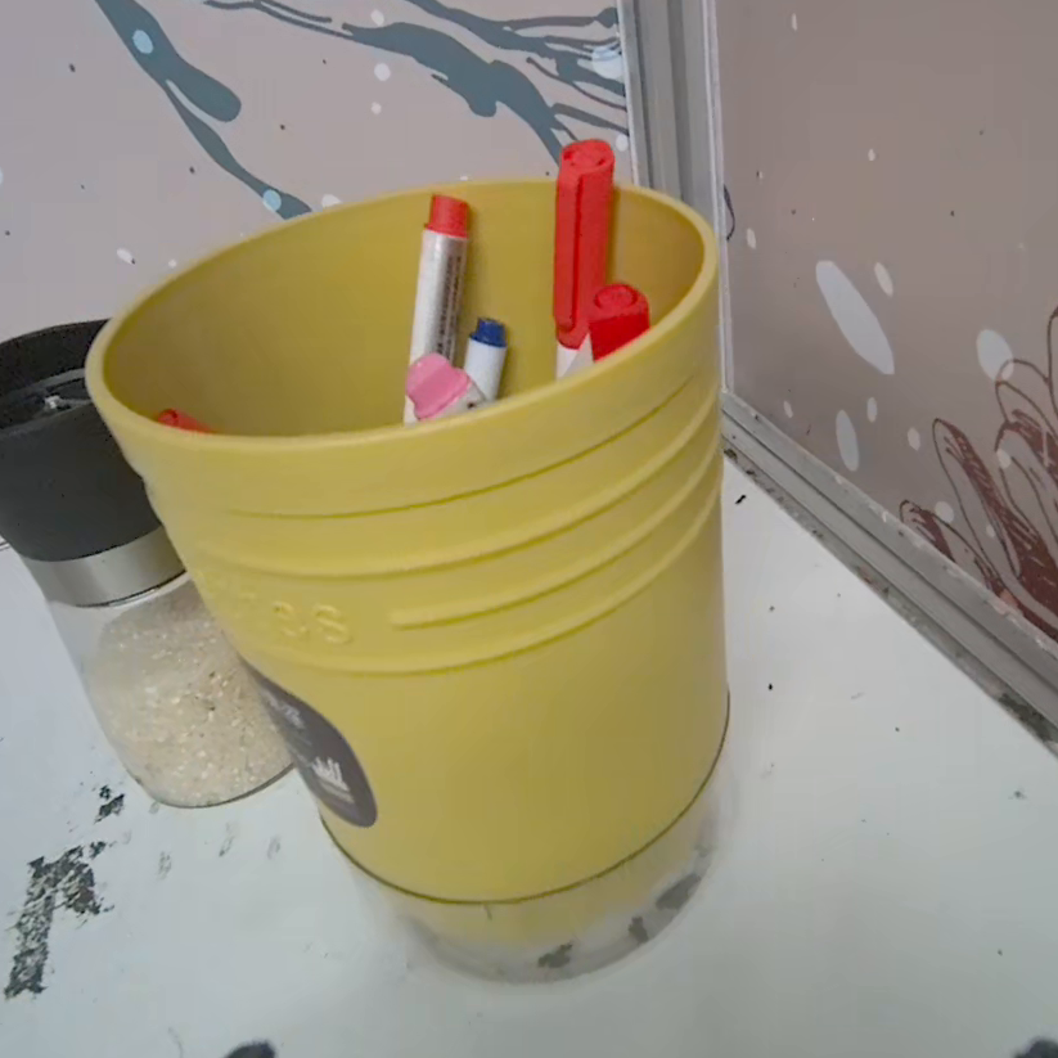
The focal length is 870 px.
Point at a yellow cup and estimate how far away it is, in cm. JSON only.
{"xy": [459, 584], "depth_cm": 13.6}
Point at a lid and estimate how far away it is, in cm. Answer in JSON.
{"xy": [81, 509], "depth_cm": 21.4}
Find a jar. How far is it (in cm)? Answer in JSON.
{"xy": [219, 755], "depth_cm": 26.4}
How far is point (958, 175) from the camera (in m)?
0.315
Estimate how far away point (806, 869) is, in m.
0.241
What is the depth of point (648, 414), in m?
0.139
